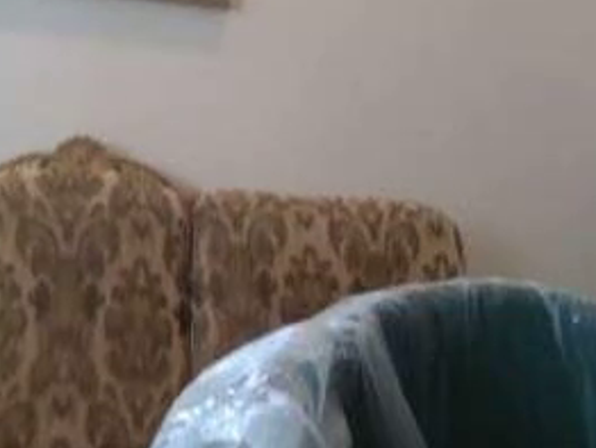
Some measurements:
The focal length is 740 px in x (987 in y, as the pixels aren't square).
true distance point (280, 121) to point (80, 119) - 0.59 m
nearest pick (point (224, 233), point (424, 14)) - Point (224, 233)
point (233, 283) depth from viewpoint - 1.87 m
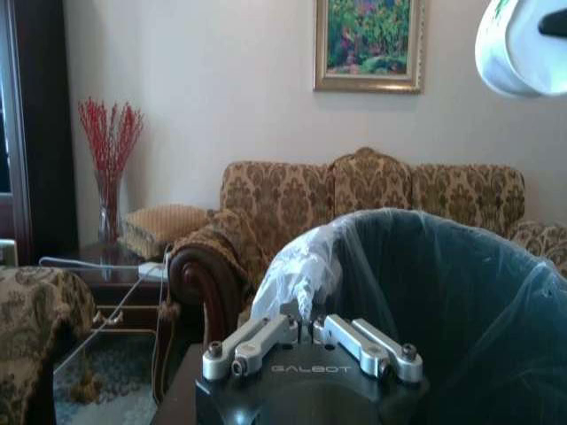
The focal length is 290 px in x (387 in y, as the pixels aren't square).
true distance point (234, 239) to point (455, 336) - 1.27 m
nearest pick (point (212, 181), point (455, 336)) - Point (455, 336)
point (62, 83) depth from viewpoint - 2.07 m
